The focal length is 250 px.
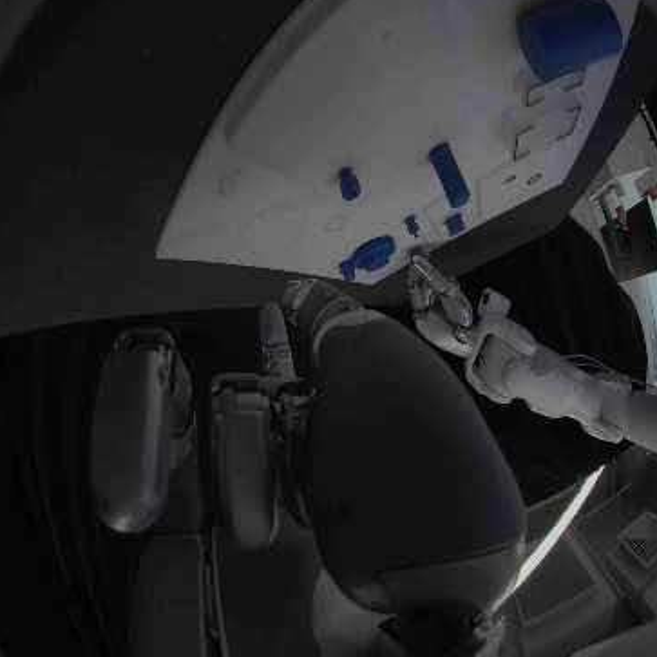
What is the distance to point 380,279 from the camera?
1.582 feet

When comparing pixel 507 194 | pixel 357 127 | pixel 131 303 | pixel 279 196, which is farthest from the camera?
pixel 507 194

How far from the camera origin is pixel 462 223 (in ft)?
0.935

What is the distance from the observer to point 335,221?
232 millimetres

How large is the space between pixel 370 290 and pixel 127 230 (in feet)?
1.564

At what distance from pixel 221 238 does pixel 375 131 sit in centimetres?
13.6

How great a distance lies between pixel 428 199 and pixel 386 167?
11.2 cm

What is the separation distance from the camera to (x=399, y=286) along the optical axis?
2.012 ft

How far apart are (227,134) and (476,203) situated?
0.304 m

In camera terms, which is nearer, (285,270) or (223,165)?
(223,165)

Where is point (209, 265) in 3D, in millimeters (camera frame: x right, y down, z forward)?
(-120, -52, 225)

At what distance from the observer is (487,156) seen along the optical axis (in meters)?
0.188

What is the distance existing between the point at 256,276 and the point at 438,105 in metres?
0.233

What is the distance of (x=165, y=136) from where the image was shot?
100mm

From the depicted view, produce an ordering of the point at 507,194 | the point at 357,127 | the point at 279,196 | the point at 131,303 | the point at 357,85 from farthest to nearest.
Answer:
1. the point at 507,194
2. the point at 131,303
3. the point at 279,196
4. the point at 357,127
5. the point at 357,85

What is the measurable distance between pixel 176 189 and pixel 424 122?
0.162 meters

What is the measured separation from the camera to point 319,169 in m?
0.142

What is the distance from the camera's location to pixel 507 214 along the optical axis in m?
0.340

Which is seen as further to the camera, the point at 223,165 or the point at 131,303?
the point at 131,303

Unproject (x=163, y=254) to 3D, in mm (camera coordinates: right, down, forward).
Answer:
(-136, -51, 171)

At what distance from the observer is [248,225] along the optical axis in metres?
0.189

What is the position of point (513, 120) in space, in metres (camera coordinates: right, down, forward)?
(0.143, -0.136, 0.132)

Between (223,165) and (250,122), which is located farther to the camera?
(223,165)
